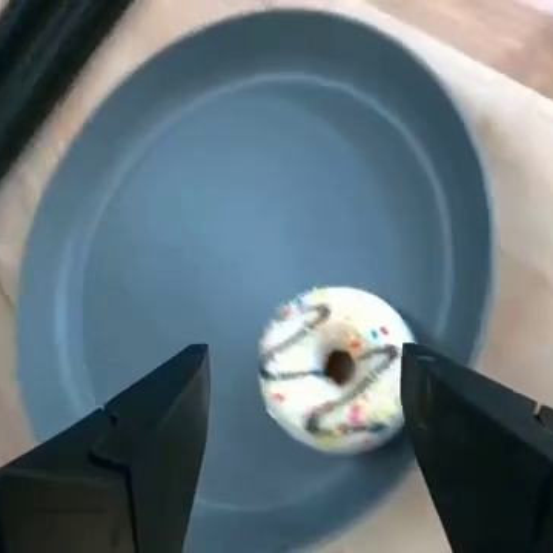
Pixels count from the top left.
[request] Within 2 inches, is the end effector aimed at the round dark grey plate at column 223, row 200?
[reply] Yep
